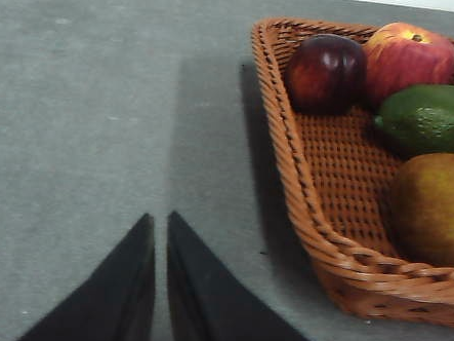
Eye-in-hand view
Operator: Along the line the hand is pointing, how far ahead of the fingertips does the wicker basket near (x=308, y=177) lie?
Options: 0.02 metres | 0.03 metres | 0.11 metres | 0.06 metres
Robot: 0.11 metres
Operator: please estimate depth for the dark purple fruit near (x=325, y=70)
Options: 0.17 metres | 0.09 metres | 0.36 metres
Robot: 0.36 metres
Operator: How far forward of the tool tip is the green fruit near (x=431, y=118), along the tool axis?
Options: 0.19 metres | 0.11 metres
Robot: 0.19 metres
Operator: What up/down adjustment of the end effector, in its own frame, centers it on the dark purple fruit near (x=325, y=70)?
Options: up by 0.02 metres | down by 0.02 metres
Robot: down by 0.02 metres
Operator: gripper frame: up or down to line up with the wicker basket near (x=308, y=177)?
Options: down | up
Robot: down
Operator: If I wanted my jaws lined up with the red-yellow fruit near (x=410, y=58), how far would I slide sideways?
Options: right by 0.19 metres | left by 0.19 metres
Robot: right by 0.19 metres
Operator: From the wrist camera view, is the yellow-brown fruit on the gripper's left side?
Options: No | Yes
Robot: No
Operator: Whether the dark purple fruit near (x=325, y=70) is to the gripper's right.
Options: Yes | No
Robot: Yes
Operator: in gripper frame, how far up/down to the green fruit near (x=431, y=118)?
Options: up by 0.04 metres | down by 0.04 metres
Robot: down by 0.04 metres
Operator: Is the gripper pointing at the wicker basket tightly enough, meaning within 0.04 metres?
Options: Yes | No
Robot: No
